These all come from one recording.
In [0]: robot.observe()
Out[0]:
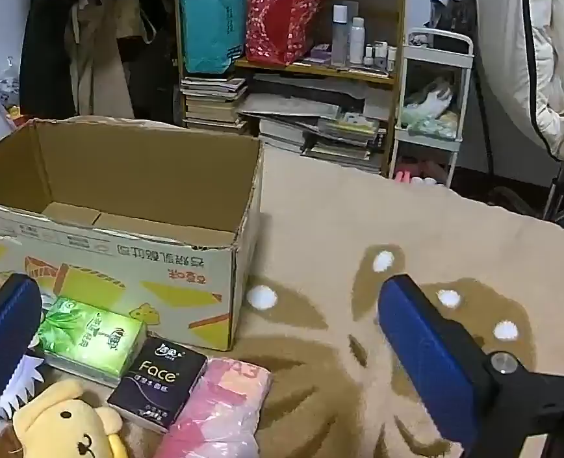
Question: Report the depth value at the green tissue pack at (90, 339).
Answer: Looks like 255 mm.

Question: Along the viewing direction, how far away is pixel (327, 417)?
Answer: Maybe 261 mm.

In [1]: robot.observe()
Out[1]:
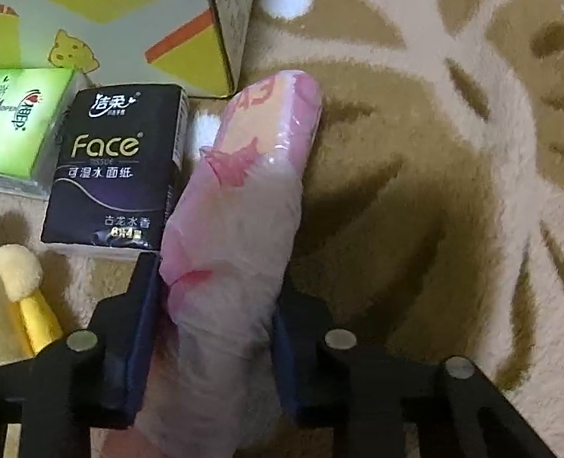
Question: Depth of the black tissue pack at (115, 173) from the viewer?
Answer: 125 mm.

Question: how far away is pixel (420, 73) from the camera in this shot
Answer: Roughly 156 mm.

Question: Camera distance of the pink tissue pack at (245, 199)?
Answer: About 105 mm from the camera.

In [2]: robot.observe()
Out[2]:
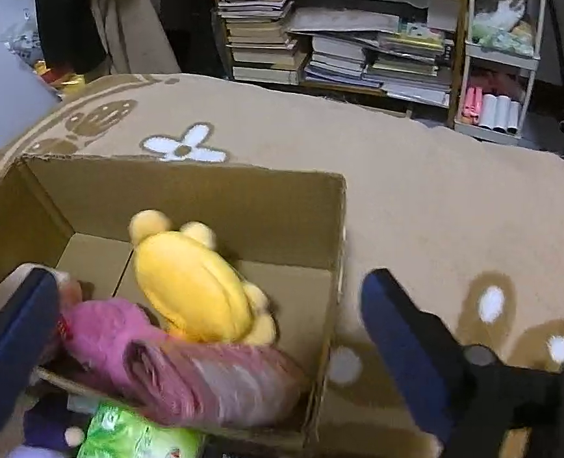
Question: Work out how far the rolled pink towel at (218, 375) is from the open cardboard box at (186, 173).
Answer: It's about 130 mm.

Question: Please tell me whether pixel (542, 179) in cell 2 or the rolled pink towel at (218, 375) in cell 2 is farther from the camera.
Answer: Probably pixel (542, 179) in cell 2.

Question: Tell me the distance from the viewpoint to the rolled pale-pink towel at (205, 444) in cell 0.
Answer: The rolled pale-pink towel at (205, 444) in cell 0 sits about 218 mm away.

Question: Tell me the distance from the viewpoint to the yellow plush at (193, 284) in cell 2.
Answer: Roughly 242 mm from the viewpoint.

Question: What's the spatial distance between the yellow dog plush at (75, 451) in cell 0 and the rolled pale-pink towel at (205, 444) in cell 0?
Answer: Best guess: 77 mm.

